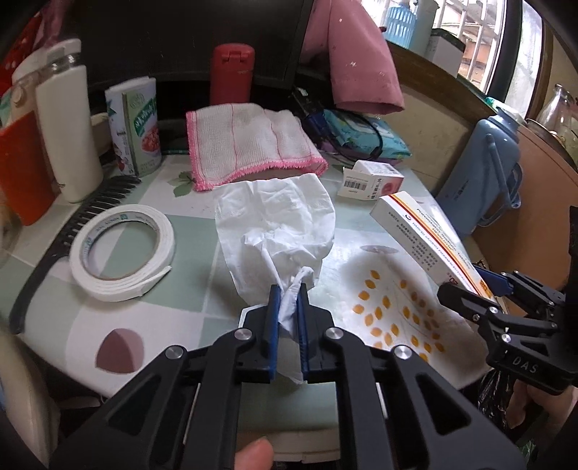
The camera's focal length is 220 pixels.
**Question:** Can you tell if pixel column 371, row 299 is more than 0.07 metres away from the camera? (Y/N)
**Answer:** Y

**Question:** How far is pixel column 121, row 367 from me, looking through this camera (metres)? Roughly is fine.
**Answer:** 0.09 metres

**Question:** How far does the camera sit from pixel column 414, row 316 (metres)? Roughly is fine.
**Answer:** 0.16 metres

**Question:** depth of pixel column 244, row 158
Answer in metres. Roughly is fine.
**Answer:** 0.23 metres

